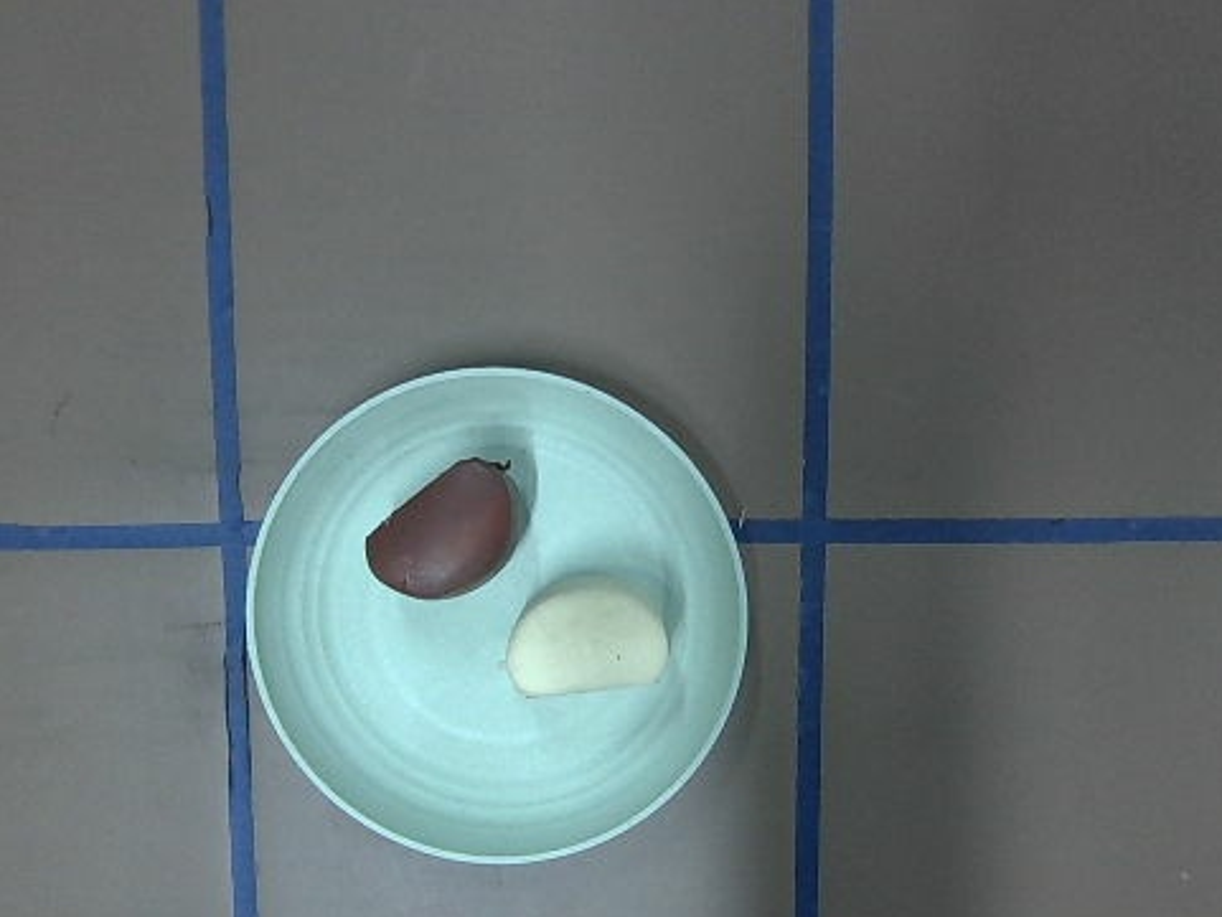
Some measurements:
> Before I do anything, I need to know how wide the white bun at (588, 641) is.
5.9 cm.
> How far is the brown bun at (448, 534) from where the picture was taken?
44.7 cm.
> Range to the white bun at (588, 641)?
45.1 cm.
